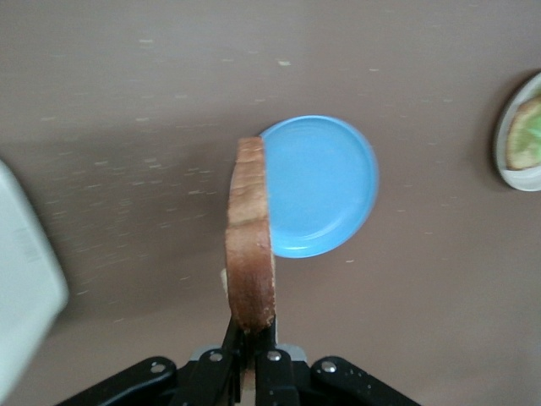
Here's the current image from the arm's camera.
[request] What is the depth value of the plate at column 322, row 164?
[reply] Its depth is about 44.5 centimeters.
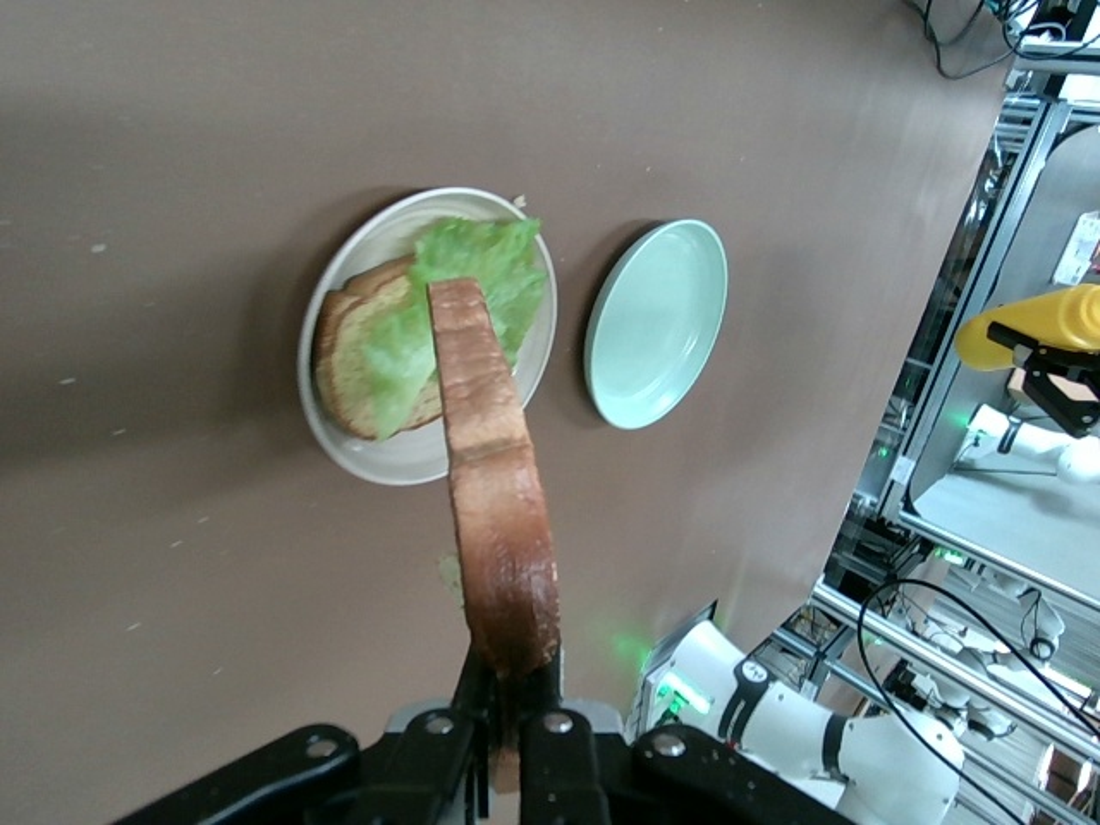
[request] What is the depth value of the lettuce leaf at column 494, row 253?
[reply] Its depth is about 40.8 centimeters.
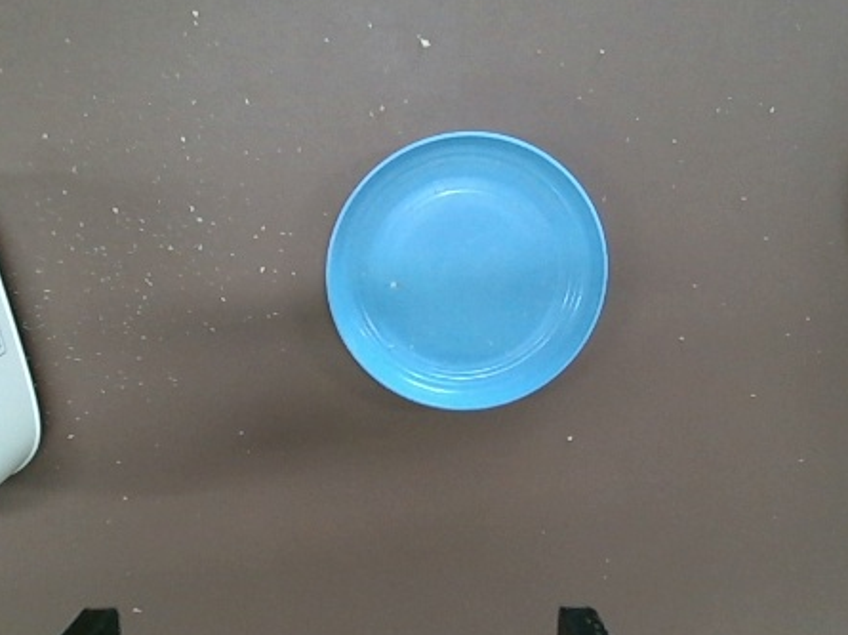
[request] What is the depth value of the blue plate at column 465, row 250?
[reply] Its depth is about 53.2 centimeters.
